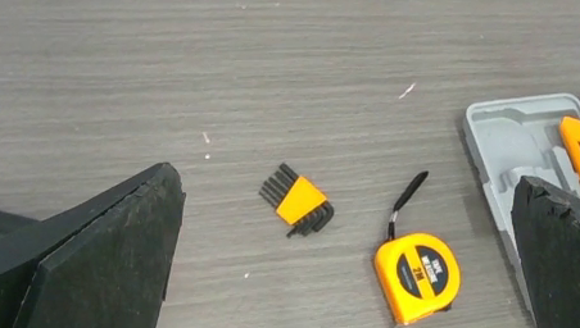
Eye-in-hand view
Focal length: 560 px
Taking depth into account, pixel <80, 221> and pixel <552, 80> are 52.3 cm apart.
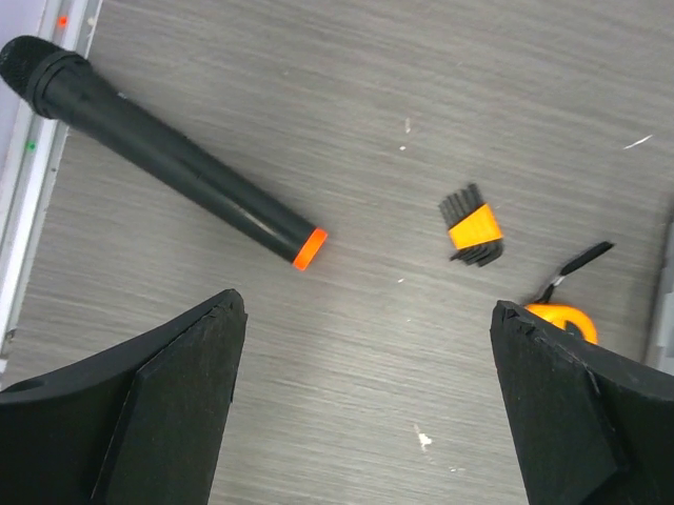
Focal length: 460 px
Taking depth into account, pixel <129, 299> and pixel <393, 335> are 20.2 cm apart.
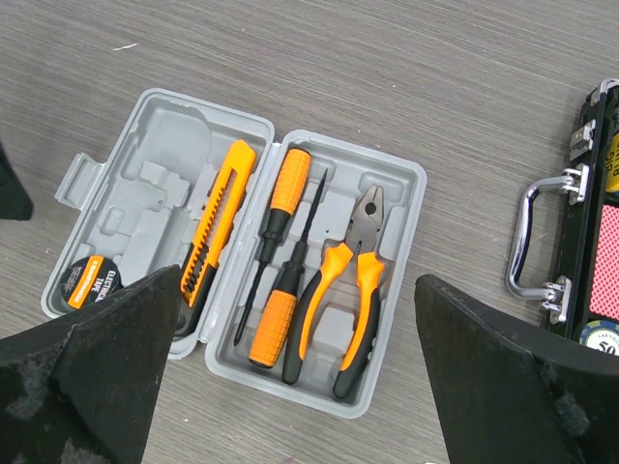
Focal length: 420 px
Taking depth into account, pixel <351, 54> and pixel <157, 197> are 22.1 cm apart.
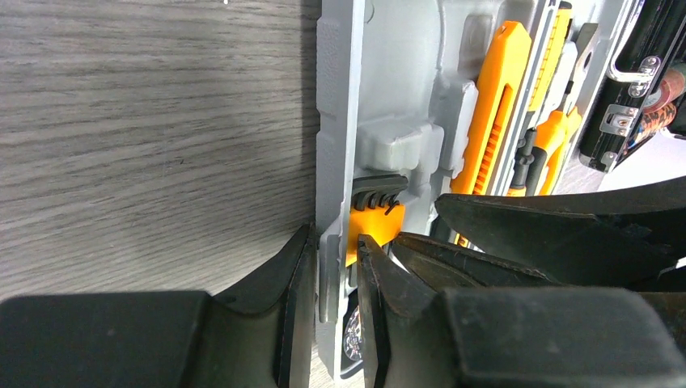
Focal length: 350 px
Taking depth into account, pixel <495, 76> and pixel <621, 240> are 8.3 cm apart.
